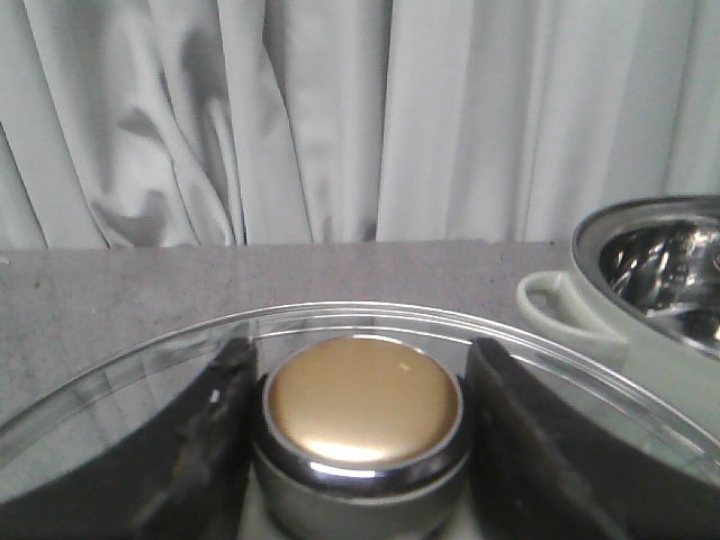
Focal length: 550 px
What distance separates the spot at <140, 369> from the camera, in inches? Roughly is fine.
roughly 8 inches

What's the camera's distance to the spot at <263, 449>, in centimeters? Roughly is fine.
roughly 9 centimeters

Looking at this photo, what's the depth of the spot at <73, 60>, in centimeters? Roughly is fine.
roughly 56 centimeters

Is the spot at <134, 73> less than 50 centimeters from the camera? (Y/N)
N

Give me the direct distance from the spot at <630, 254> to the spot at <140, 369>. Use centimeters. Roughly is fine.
roughly 33 centimeters

